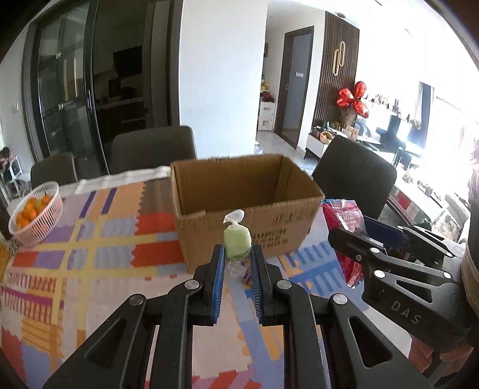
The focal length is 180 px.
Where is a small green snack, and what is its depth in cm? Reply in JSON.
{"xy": [236, 235], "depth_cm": 12.5}
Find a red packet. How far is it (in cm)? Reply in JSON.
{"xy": [343, 214], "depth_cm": 14.2}
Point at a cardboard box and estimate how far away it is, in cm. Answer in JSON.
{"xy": [278, 197], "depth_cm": 42.8}
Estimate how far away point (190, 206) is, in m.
0.391
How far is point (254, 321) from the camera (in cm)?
25.2
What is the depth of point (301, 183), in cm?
33.7
